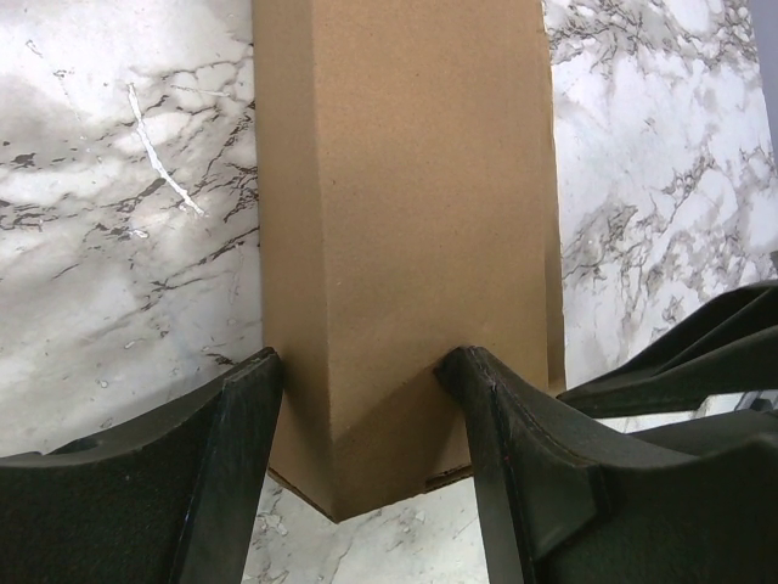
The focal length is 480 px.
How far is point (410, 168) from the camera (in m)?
0.139
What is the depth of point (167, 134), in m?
0.149
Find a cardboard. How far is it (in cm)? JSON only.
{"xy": [409, 230], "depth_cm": 13.9}
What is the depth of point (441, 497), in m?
0.213
